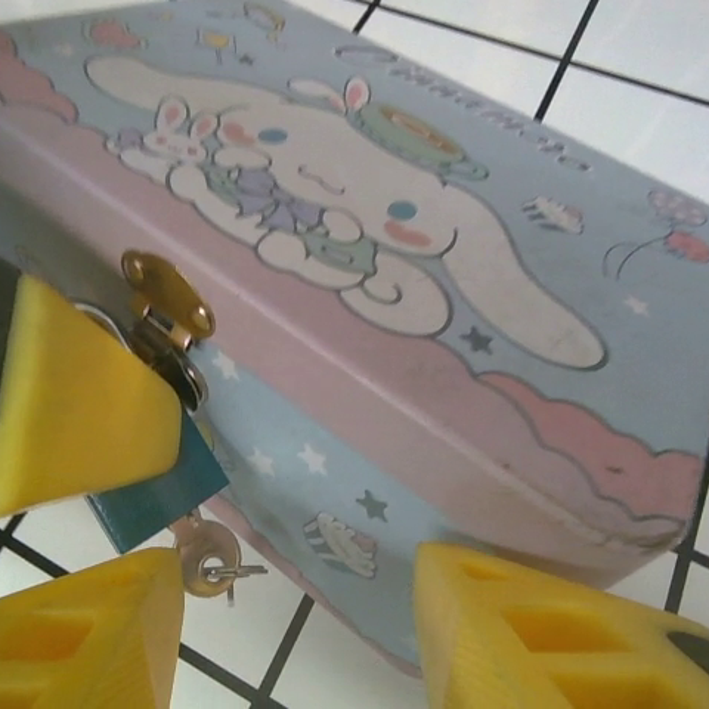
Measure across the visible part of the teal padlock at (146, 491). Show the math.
Physical size: about 2.4 cm
Edges: (101, 525), (207, 447)
Size in pixels = sqrt((207 - 101)^2 + (525 - 447)^2) = 132 px
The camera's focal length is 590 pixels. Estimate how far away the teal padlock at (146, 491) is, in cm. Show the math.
Depth = focal length * physical size / size in pixels = 590 * 2.4 / 132 = 10.7 cm
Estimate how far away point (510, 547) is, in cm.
8.9
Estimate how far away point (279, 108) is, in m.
0.144
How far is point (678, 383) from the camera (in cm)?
10.4
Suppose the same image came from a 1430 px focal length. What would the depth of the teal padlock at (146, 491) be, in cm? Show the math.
Depth = focal length * physical size / size in pixels = 1430 * 2.4 / 132 = 26.0 cm
